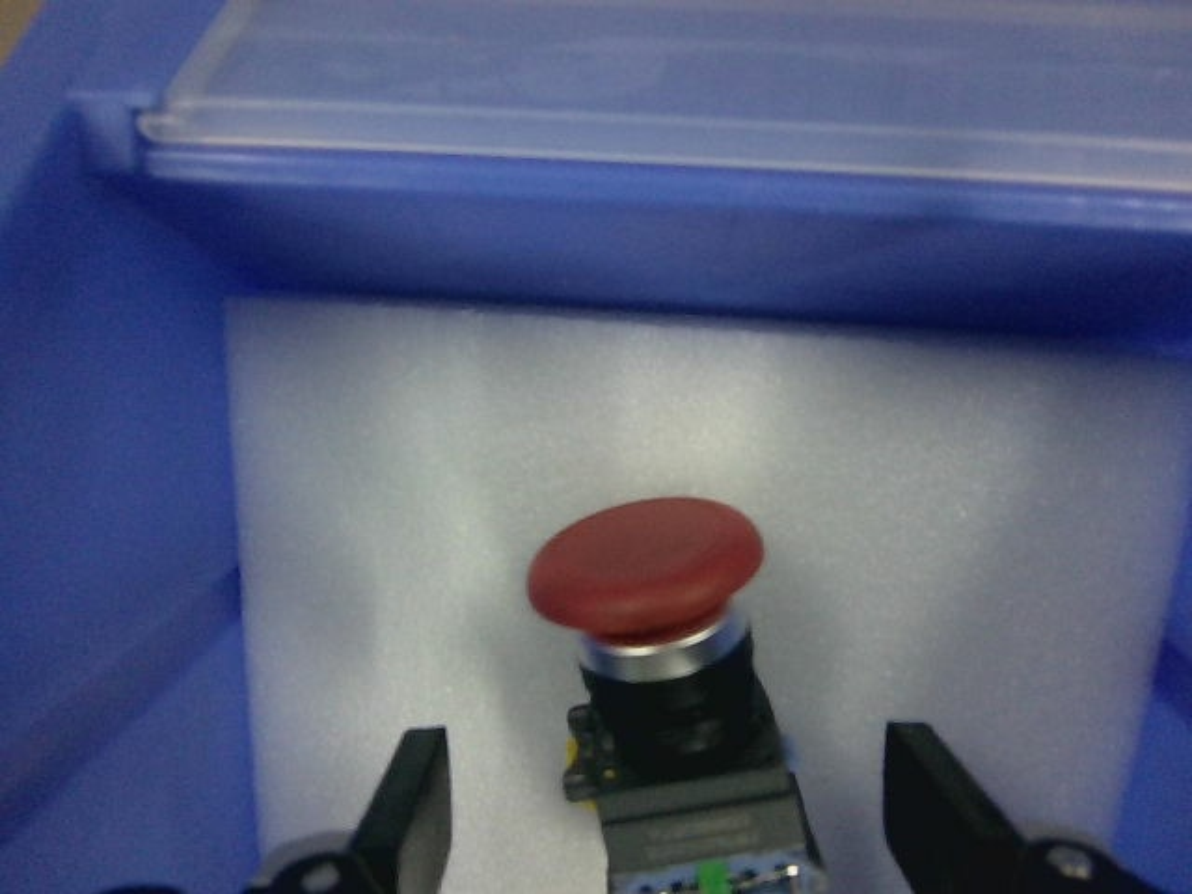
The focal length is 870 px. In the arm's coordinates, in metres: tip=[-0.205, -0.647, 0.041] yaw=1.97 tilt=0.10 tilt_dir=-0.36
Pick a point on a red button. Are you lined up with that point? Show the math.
Red button: at (643, 572)
Where the gripper would land: (663, 758)
Gap right in the image ≈ -0.002 m
Gap up in the image ≈ 0.038 m
Image right, in the arm's axes = (cos(yaw), sin(yaw)) = (cos(1.97), sin(1.97)) = (-0.389, 0.921)
Image up, in the arm's axes = (-sin(yaw), cos(yaw)) = (-0.921, -0.389)
Move = gap right · image right + gap up · image up = -0.002 · (-0.389, 0.921) + 0.038 · (-0.921, -0.389) = (-0.034, -0.017) m
Goal = tip + move = (-0.205, -0.647) + (-0.034, -0.017) = (-0.239, -0.664) m
Length of the move = √((-0.034)² + (-0.017)²) = 0.038 m
Lined up (within 0.02 m)? 0.038 ≥ 0.02, so no
